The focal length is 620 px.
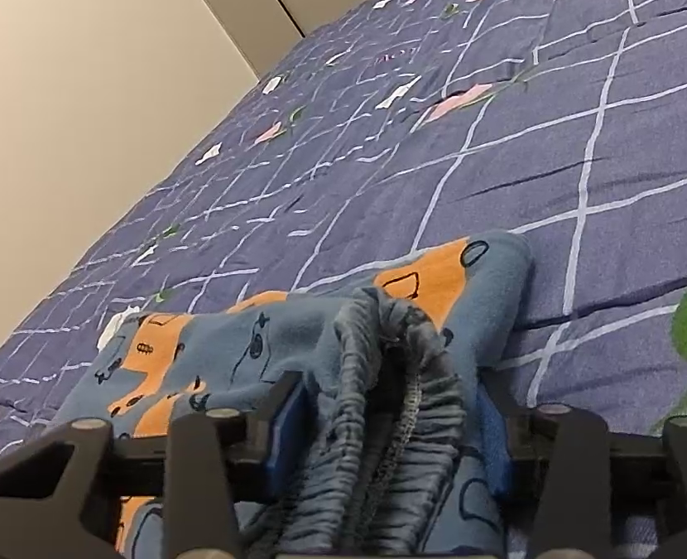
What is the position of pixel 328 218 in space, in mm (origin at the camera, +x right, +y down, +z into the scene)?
(-8, -33, 330)

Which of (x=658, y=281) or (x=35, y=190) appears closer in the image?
(x=658, y=281)

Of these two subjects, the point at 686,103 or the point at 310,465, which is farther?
the point at 686,103

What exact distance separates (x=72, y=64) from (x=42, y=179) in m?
0.372

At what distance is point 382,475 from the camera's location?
4.58 inches

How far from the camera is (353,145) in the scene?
0.459 m

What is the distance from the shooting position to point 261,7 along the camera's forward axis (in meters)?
1.948

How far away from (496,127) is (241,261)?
0.625ft

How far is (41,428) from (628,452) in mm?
405

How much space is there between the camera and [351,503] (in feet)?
0.357

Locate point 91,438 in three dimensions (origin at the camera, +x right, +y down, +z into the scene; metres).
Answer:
(-0.039, 0.025, 0.088)

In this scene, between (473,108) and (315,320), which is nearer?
(315,320)

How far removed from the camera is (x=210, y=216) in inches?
21.24

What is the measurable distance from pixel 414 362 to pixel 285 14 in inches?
79.89

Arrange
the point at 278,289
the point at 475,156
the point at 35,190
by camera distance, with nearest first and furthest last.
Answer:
the point at 475,156 < the point at 278,289 < the point at 35,190

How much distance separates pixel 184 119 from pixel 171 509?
76.64 inches

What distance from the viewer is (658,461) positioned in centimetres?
8.5

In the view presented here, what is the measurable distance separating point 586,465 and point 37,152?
169.6 cm

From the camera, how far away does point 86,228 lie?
5.175 feet

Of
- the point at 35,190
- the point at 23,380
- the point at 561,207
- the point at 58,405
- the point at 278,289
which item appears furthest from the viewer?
the point at 35,190

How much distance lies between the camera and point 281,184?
1.641 feet

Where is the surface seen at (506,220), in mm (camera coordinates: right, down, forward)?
(59, -21, 216)

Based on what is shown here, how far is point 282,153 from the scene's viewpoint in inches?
22.60
